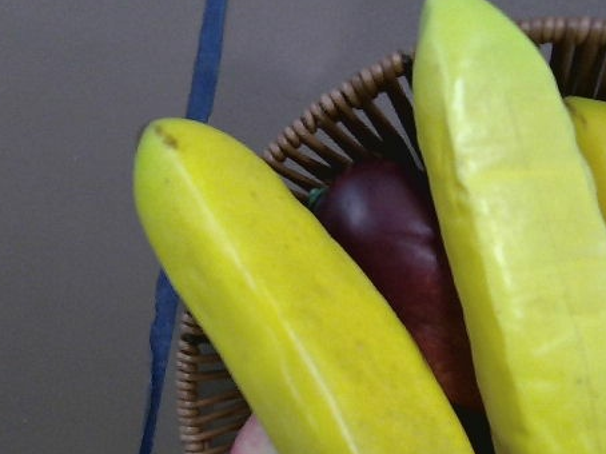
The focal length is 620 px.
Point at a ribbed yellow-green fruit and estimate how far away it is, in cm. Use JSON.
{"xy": [358, 419], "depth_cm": 12.4}
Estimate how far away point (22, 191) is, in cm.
25.2
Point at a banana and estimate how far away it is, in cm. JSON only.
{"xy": [539, 279], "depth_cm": 13.8}
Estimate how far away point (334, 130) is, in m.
0.190
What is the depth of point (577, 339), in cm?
13.7
